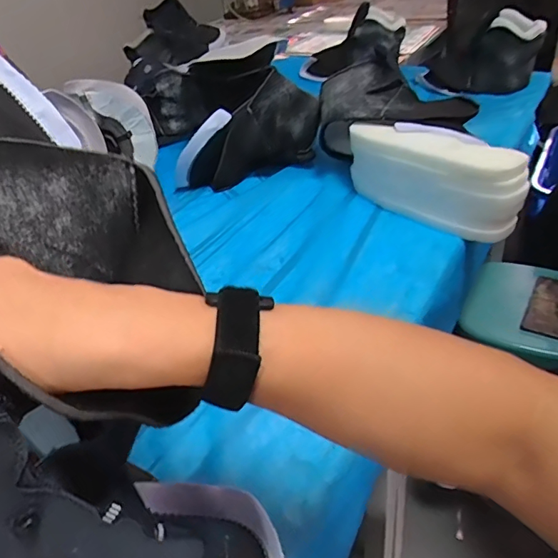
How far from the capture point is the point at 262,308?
24.5 centimetres

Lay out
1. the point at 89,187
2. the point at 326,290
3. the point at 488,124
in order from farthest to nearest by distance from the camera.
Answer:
the point at 488,124
the point at 326,290
the point at 89,187

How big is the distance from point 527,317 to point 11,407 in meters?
0.964

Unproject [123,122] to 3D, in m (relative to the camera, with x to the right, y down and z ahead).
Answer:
(-0.278, -0.279, 0.864)

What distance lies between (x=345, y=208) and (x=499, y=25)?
2.199ft

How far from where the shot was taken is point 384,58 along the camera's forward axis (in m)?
0.795

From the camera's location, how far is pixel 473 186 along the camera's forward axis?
0.628m

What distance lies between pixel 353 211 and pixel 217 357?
571mm

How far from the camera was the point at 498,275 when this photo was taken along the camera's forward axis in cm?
102.2

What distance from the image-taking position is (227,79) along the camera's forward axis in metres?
0.904

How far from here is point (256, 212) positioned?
78.9cm

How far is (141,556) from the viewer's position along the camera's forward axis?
0.852ft

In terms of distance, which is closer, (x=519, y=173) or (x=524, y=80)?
(x=519, y=173)

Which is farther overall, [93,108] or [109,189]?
[93,108]

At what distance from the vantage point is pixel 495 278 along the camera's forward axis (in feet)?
3.299

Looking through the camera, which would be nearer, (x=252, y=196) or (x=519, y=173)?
(x=519, y=173)

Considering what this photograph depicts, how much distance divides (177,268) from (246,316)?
56 mm

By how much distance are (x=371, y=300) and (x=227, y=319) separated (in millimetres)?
390

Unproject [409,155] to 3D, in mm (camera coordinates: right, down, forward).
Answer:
(181, -172, 673)

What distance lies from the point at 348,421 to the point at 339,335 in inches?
1.70

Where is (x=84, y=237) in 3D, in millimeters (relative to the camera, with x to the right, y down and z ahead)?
(-122, -26, 305)

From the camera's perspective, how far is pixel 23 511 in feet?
0.734

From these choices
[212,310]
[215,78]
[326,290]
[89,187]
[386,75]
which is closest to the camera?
[212,310]
